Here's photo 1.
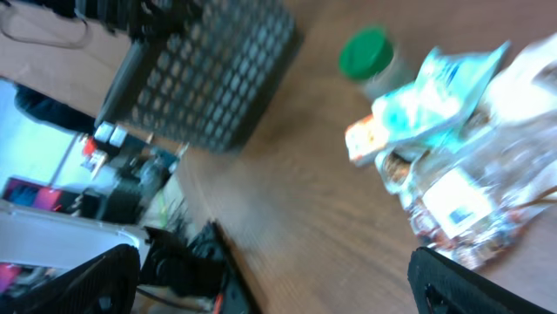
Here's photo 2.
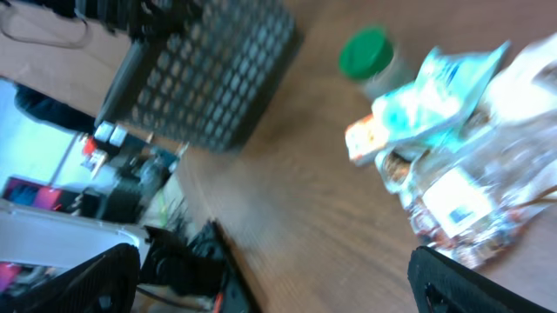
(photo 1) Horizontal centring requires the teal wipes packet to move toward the left.
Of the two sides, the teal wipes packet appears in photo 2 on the right.
